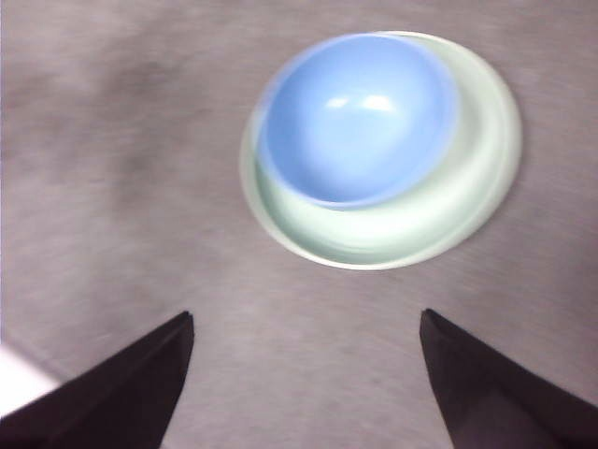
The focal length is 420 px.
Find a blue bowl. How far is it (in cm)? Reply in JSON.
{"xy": [357, 116], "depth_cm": 36.2}
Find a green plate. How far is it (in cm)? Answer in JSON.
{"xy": [467, 196], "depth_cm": 30.9}
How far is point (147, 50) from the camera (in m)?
0.445
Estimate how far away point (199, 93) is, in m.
0.408
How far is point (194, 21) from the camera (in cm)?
44.2
